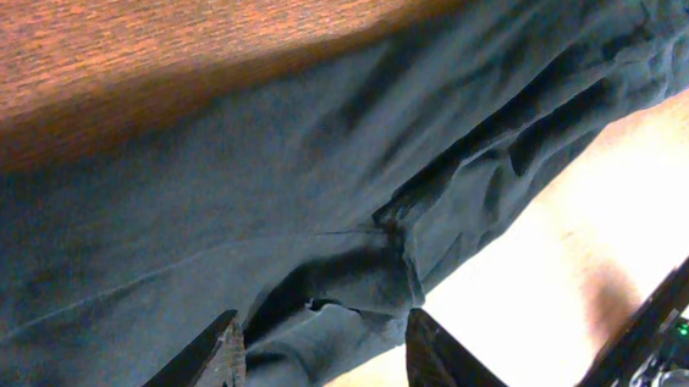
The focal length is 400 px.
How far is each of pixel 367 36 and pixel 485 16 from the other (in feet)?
0.25

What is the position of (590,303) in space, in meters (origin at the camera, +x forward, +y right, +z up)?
(0.389, 0.236, -0.105)

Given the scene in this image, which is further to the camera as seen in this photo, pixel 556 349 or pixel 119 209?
pixel 556 349

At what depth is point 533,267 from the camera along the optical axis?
12.13 inches

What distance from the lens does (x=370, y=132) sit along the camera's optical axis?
18.3 centimetres

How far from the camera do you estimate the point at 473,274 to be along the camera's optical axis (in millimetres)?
264

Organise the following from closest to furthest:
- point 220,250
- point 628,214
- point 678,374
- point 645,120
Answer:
point 220,250, point 645,120, point 628,214, point 678,374

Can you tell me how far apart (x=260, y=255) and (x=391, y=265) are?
72mm

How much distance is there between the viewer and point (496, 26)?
21.6 centimetres

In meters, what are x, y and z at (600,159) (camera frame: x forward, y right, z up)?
(0.327, 0.206, 0.028)

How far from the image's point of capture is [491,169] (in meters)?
0.24

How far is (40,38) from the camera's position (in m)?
0.11

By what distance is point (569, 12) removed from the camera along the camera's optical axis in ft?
0.82

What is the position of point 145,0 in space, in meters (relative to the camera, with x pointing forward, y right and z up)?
(0.123, -0.064, 0.062)

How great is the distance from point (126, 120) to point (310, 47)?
0.07m

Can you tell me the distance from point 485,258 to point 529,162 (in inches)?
2.68

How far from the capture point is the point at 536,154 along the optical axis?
0.859ft

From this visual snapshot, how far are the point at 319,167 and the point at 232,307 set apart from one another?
70mm

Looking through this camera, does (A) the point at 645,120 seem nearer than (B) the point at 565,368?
Yes

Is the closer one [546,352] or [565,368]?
[546,352]

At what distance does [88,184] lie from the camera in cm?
12.4

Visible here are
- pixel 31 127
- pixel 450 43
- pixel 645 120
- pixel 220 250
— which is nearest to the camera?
pixel 31 127

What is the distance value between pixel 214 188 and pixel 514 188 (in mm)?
193
